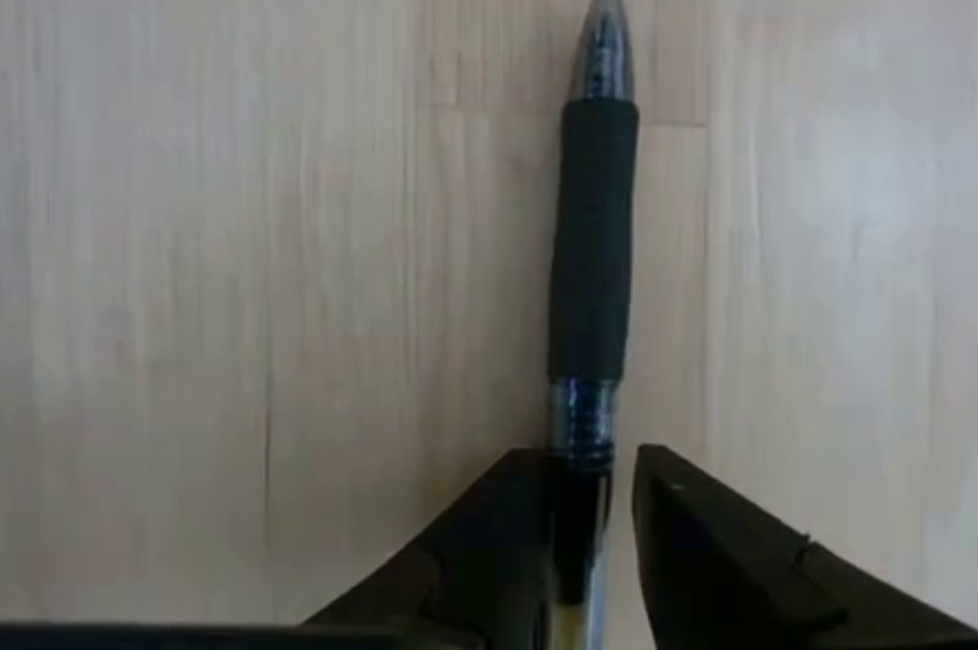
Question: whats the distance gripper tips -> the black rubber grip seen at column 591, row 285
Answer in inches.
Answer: 1.5 inches.

